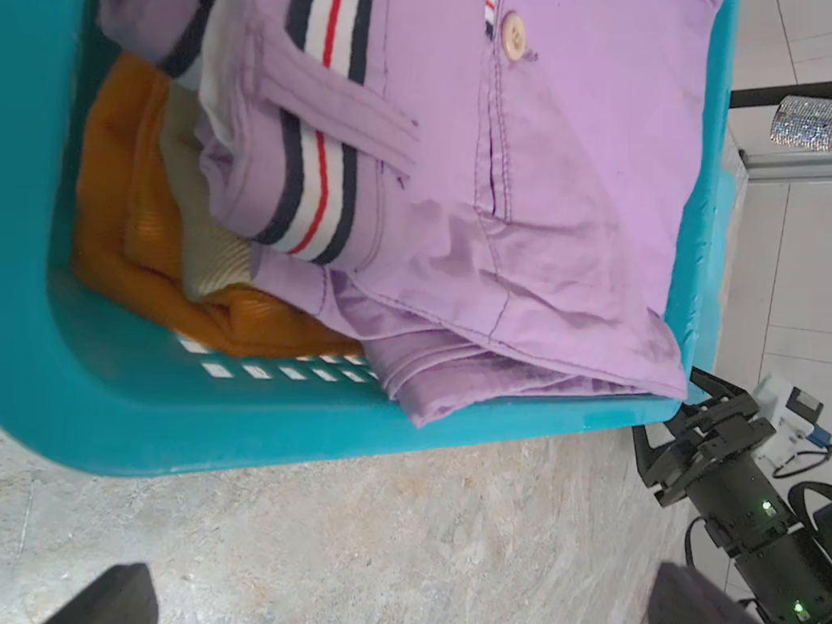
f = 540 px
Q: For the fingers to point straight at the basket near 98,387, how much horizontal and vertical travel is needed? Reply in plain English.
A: Correction is 5.1 cm left and 3.2 cm up.
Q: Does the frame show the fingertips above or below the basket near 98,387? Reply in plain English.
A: The fingertips appear below the basket near 98,387 in the frame.
